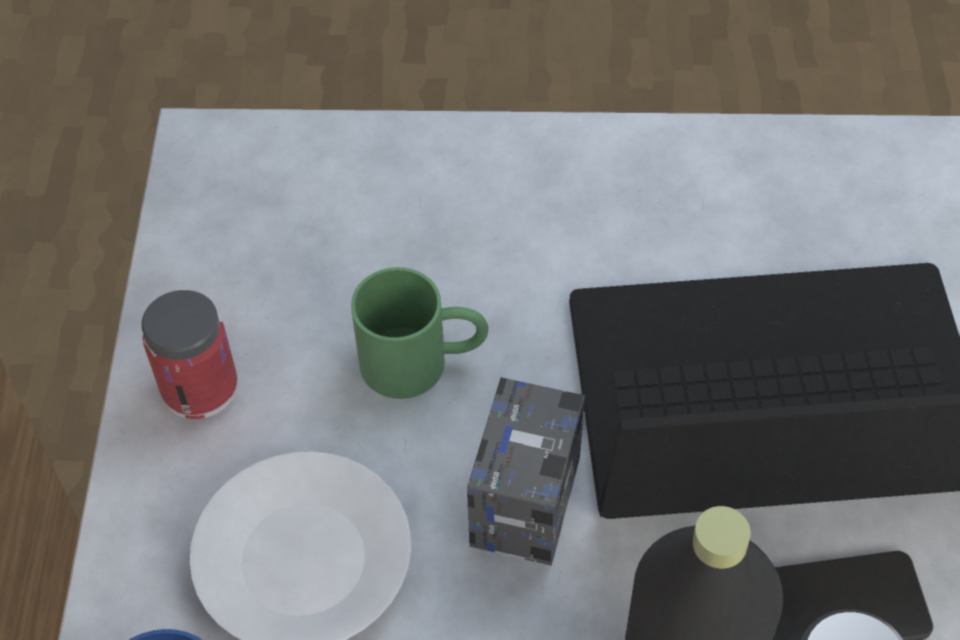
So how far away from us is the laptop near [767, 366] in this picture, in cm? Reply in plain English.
The camera sees the laptop near [767, 366] at a depth of 127 centimeters.

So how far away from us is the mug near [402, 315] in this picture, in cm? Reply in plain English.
The camera sees the mug near [402, 315] at a depth of 129 centimeters.

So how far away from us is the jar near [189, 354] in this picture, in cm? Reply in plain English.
The camera sees the jar near [189, 354] at a depth of 119 centimeters.

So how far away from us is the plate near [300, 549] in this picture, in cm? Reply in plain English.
The camera sees the plate near [300, 549] at a depth of 119 centimeters.

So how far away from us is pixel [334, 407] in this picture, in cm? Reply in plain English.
The camera sees pixel [334, 407] at a depth of 127 centimeters.

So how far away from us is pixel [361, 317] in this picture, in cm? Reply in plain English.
The camera sees pixel [361, 317] at a depth of 126 centimeters.

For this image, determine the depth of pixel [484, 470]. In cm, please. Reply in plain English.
Pixel [484, 470] appears at a camera distance of 112 centimeters.

